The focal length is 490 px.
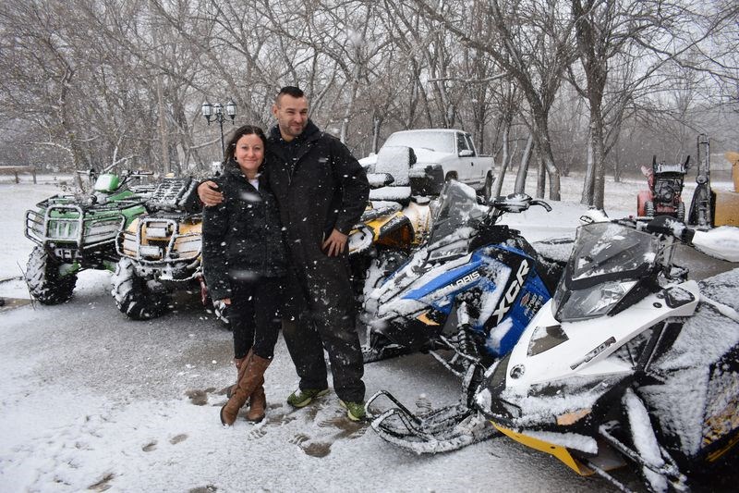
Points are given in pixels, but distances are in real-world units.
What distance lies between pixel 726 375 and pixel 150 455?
3096mm

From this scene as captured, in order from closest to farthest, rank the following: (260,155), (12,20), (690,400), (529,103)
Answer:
(690,400) < (260,155) < (529,103) < (12,20)

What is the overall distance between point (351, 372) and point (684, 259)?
673 cm

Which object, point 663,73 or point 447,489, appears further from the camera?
point 663,73

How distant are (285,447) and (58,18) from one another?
18.5 m

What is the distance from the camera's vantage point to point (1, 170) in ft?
105

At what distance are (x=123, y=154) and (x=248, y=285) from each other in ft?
58.2

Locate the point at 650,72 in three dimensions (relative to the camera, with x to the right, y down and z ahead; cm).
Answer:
(789, -487, 1372)

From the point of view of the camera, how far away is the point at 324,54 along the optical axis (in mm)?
16500

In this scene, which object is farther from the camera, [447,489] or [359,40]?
[359,40]

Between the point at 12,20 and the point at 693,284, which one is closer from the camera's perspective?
the point at 693,284

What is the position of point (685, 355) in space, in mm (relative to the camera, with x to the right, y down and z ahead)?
(1441, 496, 2229)

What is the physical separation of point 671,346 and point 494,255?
129 cm

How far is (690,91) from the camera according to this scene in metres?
14.5

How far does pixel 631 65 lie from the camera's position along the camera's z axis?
14.7 metres

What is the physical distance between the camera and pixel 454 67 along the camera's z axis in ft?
63.4

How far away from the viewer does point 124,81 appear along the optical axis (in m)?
17.8

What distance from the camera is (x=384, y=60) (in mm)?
18375

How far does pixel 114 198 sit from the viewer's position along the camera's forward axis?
668 cm

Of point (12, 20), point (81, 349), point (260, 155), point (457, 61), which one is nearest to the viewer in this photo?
point (260, 155)

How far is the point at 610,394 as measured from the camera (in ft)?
7.00

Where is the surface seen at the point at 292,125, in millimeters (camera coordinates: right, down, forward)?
(-489, -767, 3100)

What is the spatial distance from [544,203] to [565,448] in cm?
188
